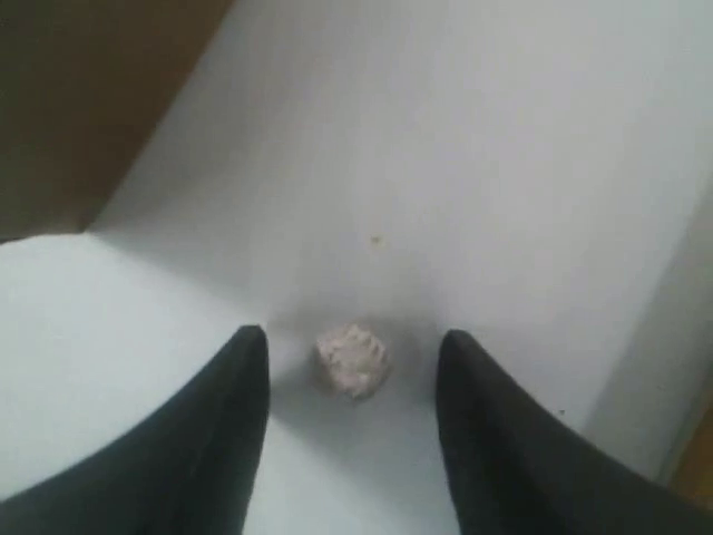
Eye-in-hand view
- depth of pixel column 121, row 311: 12.6 centimetres
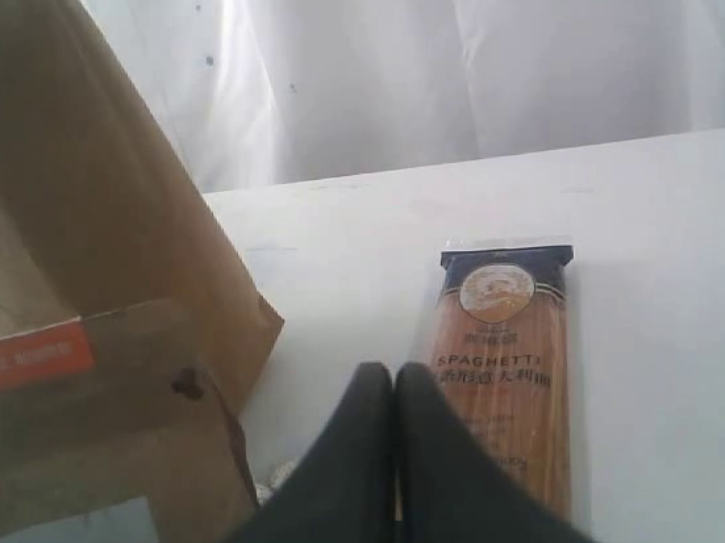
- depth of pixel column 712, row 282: 45.2 centimetres
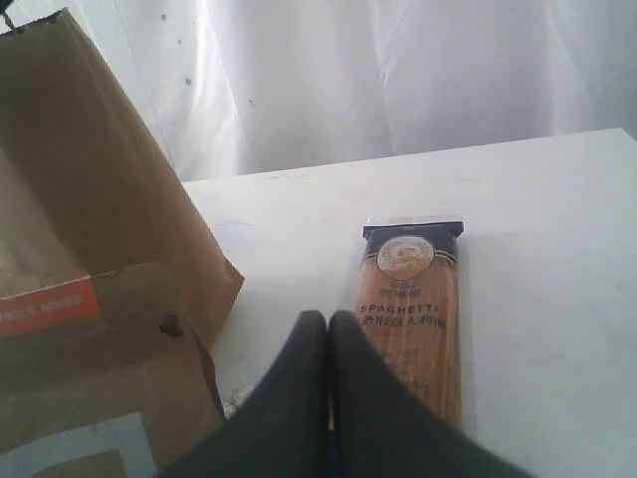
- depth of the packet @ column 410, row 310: 38.1 centimetres
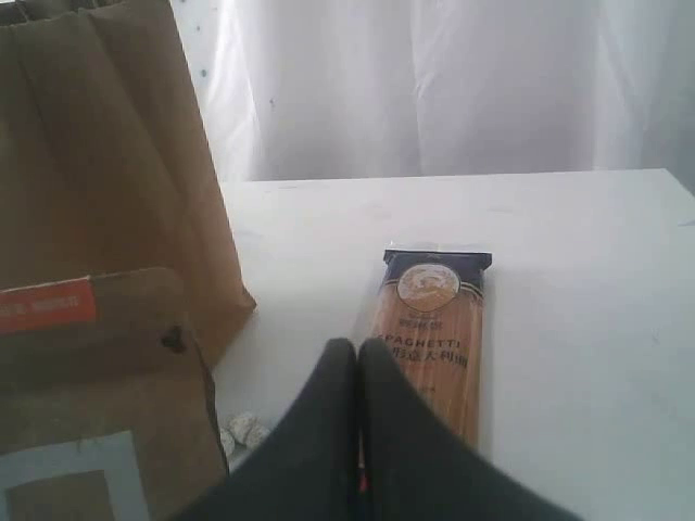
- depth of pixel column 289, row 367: 41.5 centimetres
